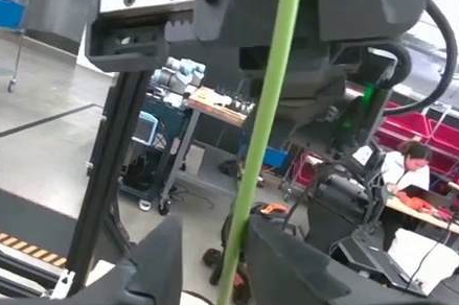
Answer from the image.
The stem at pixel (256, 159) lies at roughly 9.4 centimetres from the camera.
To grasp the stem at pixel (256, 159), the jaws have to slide right.
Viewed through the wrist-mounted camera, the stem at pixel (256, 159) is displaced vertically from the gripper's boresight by 2.5 centimetres up.
